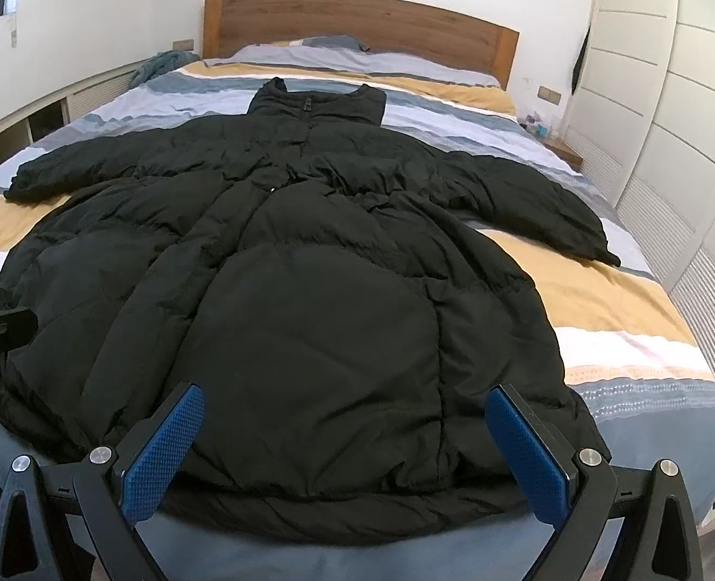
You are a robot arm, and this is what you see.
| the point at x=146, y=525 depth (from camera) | 5.4 in |
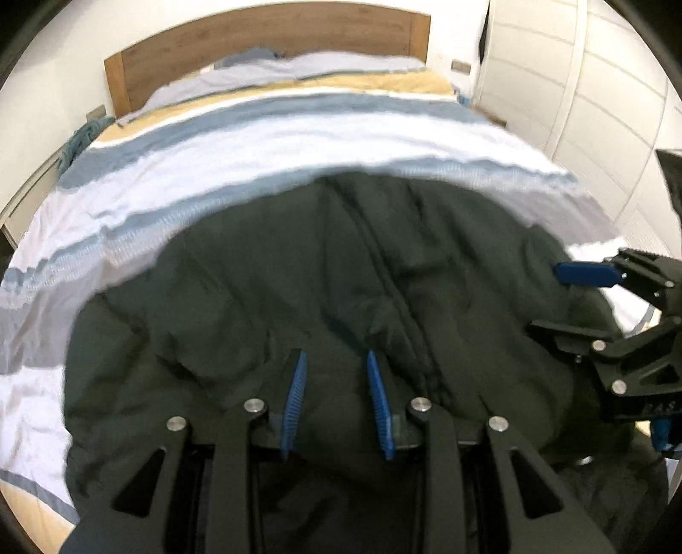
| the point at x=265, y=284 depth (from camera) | 5.4 in |
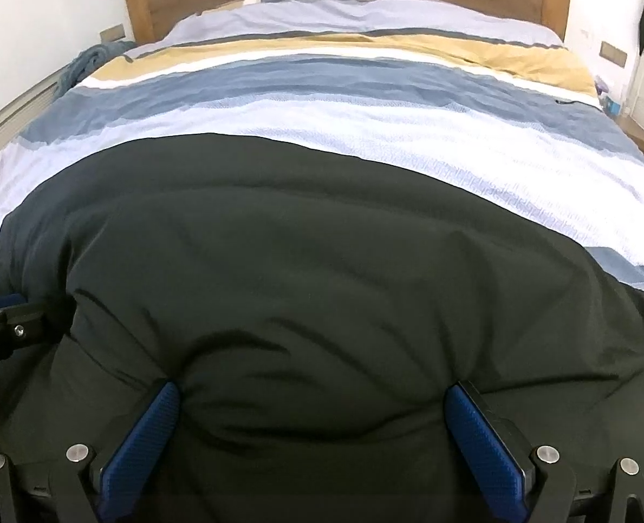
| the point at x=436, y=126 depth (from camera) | 16.6 in |
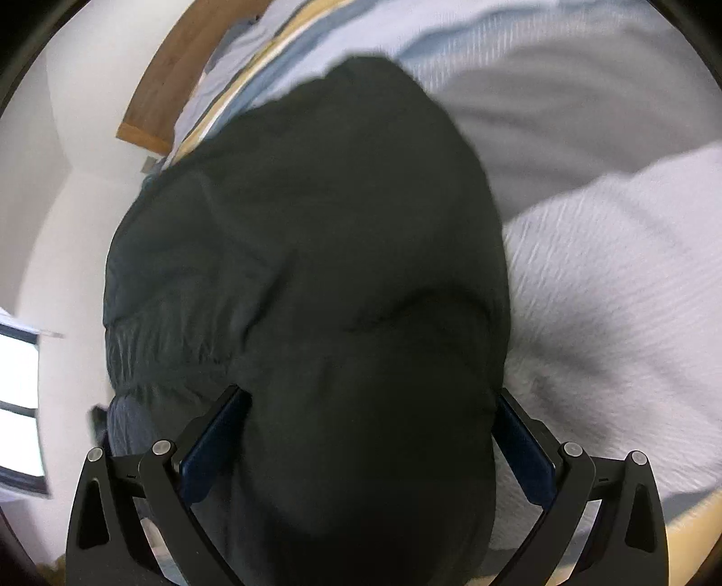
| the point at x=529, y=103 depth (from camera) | 4.6 in |
